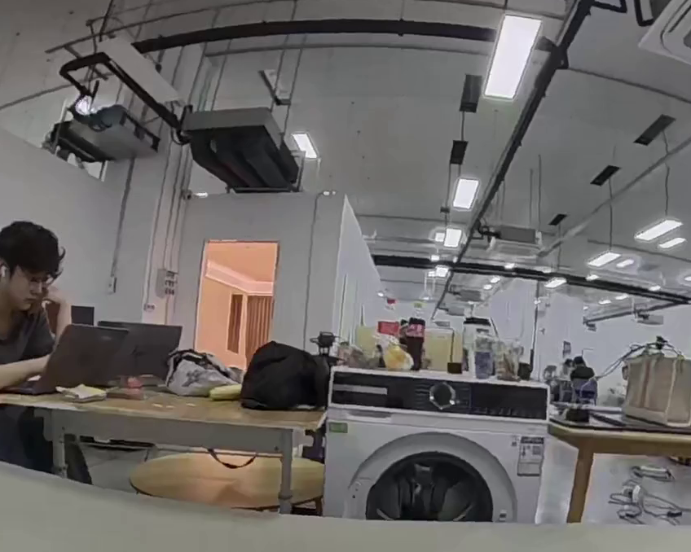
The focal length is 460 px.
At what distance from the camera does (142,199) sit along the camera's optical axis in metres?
5.970

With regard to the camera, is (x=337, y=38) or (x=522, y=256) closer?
(x=337, y=38)

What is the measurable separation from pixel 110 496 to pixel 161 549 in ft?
1.016

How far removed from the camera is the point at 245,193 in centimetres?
652.6

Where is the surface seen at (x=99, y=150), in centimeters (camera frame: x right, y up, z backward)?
(-320.8, 181.1, -558.5)

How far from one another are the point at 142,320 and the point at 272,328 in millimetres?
1731

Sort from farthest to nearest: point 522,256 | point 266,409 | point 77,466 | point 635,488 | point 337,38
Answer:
point 522,256, point 337,38, point 635,488, point 77,466, point 266,409

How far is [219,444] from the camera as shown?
1.054 meters

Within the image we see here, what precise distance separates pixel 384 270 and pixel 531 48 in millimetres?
5002

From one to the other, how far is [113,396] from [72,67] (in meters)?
4.577

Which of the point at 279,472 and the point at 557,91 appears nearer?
the point at 279,472

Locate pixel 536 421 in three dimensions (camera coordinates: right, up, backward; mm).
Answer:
(493, -361, -1078)

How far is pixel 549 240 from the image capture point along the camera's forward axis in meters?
7.928

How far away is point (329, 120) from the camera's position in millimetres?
7797

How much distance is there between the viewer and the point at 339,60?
6343 mm

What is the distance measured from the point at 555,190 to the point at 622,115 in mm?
1947

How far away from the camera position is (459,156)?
757.0 cm

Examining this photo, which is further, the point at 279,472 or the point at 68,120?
the point at 68,120

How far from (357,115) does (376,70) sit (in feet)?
4.001

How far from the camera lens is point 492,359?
4.052ft

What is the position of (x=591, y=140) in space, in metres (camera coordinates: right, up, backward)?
(3.992, 2.541, -7.082)

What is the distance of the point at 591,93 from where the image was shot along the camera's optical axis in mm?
6023

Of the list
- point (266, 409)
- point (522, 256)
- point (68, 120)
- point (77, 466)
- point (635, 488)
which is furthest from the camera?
point (522, 256)
